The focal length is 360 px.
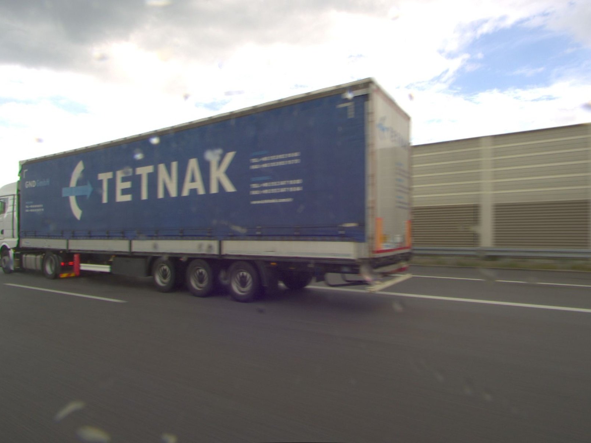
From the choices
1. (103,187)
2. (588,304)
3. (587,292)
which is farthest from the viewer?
(103,187)

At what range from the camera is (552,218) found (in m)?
15.2

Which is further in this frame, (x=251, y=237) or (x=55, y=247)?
(x=55, y=247)

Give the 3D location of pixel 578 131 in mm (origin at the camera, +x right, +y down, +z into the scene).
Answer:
(11696, -3556, 14900)

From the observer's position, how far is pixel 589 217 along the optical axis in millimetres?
14560

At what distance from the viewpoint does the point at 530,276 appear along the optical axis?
12055 millimetres

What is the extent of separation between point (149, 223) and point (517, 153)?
1549cm

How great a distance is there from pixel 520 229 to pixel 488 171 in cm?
284

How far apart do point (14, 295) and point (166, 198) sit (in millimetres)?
4347

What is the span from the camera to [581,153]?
1483cm

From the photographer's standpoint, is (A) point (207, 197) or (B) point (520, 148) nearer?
(A) point (207, 197)

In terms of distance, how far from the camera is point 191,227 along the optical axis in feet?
28.2

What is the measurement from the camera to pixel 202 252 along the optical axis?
8367 millimetres

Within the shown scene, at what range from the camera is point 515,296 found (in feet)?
27.1

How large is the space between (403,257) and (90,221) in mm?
9389

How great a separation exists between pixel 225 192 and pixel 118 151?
432 centimetres

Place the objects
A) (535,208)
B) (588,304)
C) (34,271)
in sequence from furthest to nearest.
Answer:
(535,208) > (34,271) > (588,304)

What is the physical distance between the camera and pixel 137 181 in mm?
9744

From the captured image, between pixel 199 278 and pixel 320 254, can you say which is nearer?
pixel 320 254

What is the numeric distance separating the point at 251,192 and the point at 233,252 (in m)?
1.31

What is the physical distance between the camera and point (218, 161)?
8204 millimetres

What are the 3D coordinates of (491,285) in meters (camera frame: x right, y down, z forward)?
(5.38, 1.69, 9.83)

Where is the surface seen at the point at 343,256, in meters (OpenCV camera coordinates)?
(0.85, 0.60, 6.42)
